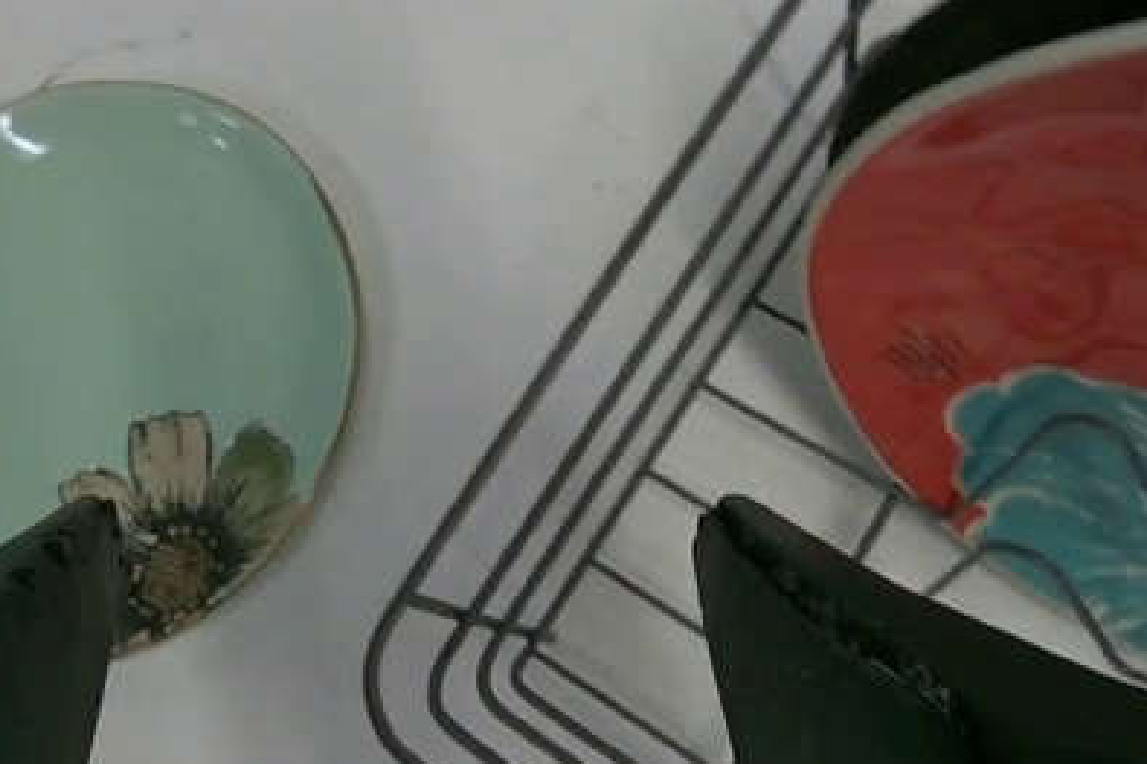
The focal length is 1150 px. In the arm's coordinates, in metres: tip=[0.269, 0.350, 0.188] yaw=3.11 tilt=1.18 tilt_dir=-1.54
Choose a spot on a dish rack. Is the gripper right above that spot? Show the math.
Dish rack: at (538, 660)
Going straight down, the gripper lands at: (520, 648)
Offset right in the picture ≈ 0.005 m
Offset up in the picture ≈ -0.004 m
Picture right, in the arm's axes = (cos(yaw), sin(yaw)) = (cos(3.11), sin(3.11)) = (-1.000, 0.032)
Picture up, in the arm's axes = (-sin(yaw), cos(yaw)) = (-0.032, -1.000)
Move = offset right × picture right + offset up × picture up = 0.005 × (-1.000, 0.032) + (-0.004) × (-0.032, -1.000) = (-0.005, 0.004) m
Target = tip + move = (0.269, 0.350) + (-0.005, 0.004) = (0.264, 0.354) m
Distance to move = √((-0.005)² + 0.004²) = 0.006 m
Lined up (within 0.02 m)? 0.006 < 0.02, so yes
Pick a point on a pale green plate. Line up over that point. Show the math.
Pale green plate: at (94, 294)
Going straight down, the gripper lands at: (520, 648)
Offset right in the picture ≈ -0.138 m
Offset up in the picture ≈ 0.118 m
Picture right, in the arm's axes = (cos(yaw), sin(yaw)) = (cos(3.11), sin(3.11)) = (-1.000, 0.032)
Picture up, in the arm's axes = (-sin(yaw), cos(yaw)) = (-0.032, -1.000)
Move = offset right × picture right + offset up × picture up = -0.138 × (-1.000, 0.032) + 0.118 × (-0.032, -1.000) = (0.134, -0.122) m
Target = tip + move = (0.269, 0.350) + (0.134, -0.122) = (0.403, 0.228) m
Distance to move = √(0.134² + (-0.122)²) = 0.181 m
Lined up already (within 0.02 m)? 0.181 ≥ 0.02, so no
